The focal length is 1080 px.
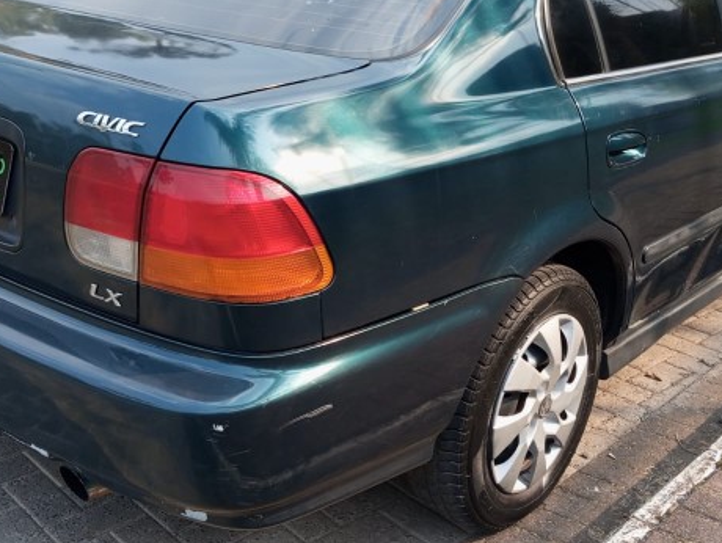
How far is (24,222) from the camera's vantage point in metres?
2.38

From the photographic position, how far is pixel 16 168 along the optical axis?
2376 mm

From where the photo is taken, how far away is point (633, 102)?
303 cm

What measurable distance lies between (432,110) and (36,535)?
5.12ft

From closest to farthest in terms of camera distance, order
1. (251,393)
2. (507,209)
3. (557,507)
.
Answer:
1. (251,393)
2. (507,209)
3. (557,507)

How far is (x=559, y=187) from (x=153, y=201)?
110cm

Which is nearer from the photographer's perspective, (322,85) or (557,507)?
(322,85)

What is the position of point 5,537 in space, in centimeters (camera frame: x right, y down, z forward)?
(-95, 71, 288)

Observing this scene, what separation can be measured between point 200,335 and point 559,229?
104 centimetres

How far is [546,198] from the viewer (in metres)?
2.71

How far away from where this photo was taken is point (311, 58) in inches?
98.3

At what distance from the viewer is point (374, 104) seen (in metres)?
2.34

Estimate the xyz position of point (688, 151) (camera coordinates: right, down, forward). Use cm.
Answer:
(99, -37, 329)

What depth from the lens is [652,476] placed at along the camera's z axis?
337cm

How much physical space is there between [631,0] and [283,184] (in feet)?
5.08

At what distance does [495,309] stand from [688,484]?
0.93 meters

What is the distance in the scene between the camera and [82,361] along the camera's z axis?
2.26 meters

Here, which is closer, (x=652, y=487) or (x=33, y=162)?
(x=33, y=162)

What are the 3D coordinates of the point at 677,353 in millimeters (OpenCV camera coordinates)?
(1223, 317, 4228)

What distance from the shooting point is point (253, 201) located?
2.13 metres

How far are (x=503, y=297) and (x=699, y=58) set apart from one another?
1.30 m

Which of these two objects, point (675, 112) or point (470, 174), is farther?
point (675, 112)

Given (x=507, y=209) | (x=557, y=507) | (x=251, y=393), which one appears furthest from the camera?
(x=557, y=507)
